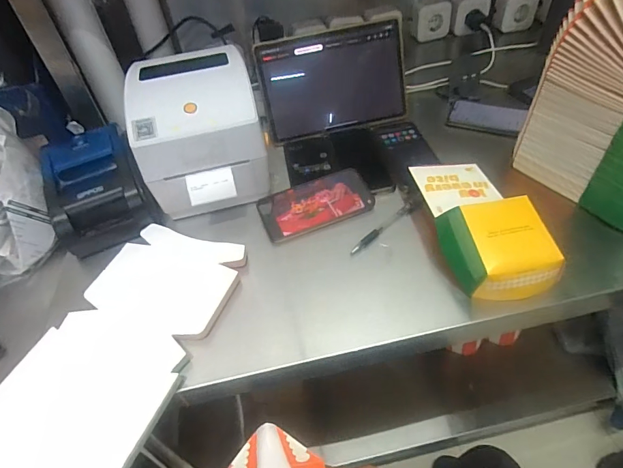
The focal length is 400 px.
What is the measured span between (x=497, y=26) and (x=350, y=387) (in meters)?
0.969

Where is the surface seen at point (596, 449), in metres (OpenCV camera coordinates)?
(0.727, 0.551, 1.024)

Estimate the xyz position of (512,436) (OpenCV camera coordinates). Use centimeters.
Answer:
(55.5, 56.1, 111.0)

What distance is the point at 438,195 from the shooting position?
541mm

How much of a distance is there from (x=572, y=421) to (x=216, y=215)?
1.056 meters

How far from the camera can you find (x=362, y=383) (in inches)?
43.30

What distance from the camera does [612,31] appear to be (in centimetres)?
42.9

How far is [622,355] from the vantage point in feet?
3.228

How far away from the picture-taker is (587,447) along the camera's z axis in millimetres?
1029

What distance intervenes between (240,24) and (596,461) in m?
1.427

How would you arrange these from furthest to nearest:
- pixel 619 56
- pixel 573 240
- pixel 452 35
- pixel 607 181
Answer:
pixel 452 35 > pixel 573 240 > pixel 607 181 > pixel 619 56

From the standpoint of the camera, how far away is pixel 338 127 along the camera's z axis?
2.337 ft

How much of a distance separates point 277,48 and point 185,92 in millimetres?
192

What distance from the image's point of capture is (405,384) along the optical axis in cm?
110.6

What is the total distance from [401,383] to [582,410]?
44.6 centimetres

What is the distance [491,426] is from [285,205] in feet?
2.939

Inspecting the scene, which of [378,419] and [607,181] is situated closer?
[607,181]

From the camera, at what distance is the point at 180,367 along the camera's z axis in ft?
1.463

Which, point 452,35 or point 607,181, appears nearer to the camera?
point 607,181

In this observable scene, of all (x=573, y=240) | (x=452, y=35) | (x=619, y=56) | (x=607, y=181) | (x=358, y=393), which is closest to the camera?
(x=619, y=56)

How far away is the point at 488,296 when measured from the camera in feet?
1.505

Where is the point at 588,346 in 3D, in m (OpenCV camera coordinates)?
(0.696, 0.283, 1.007)

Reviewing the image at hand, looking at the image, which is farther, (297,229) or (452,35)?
(452,35)
